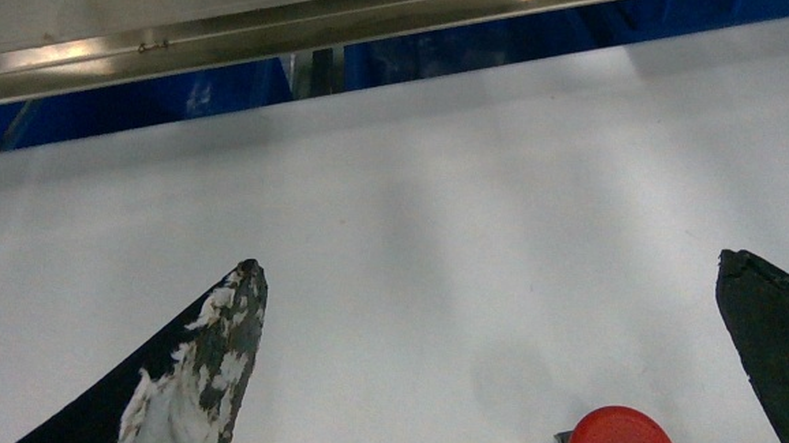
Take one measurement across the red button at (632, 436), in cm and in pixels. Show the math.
Real span: about 3.3 cm
Endpoints: (571, 436), (668, 436)
Span in the image = 668 - 571 = 97 px
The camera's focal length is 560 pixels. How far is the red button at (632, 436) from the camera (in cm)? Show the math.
Distance = focal length * real span / span in the image = 560 * 3.3 / 97 = 19.1 cm
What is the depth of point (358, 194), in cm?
33.9
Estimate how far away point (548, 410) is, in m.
0.26
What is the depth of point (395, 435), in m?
0.26
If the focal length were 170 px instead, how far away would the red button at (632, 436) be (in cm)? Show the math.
Distance = focal length * real span / span in the image = 170 * 3.3 / 97 = 5.8 cm
